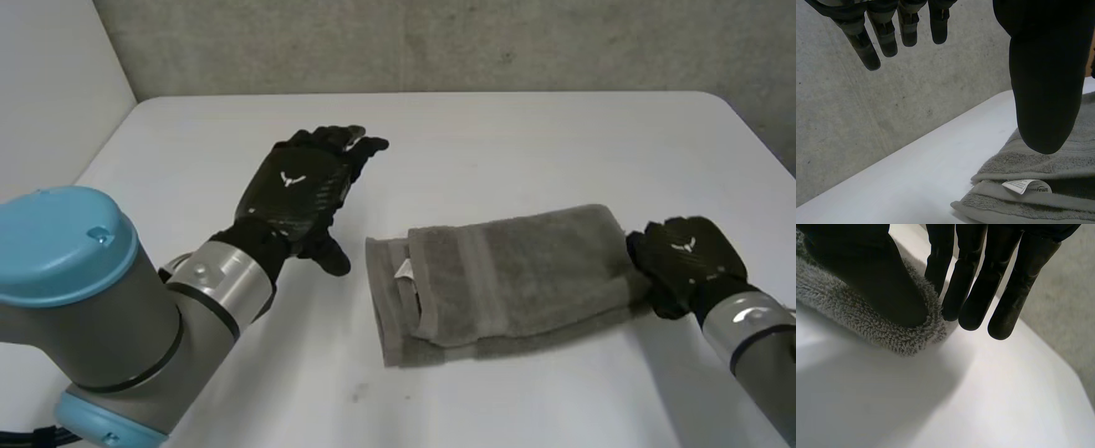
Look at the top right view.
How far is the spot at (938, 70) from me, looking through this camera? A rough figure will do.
roughly 0.77m

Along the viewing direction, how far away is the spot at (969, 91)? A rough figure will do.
roughly 0.86m

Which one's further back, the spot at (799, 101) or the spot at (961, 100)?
the spot at (961, 100)

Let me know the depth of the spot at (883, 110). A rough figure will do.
roughly 0.65m

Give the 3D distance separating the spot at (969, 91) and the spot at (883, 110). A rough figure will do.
roughly 0.41m

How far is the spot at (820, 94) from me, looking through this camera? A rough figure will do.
roughly 0.55m

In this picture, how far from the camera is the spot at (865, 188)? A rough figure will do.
roughly 0.48m

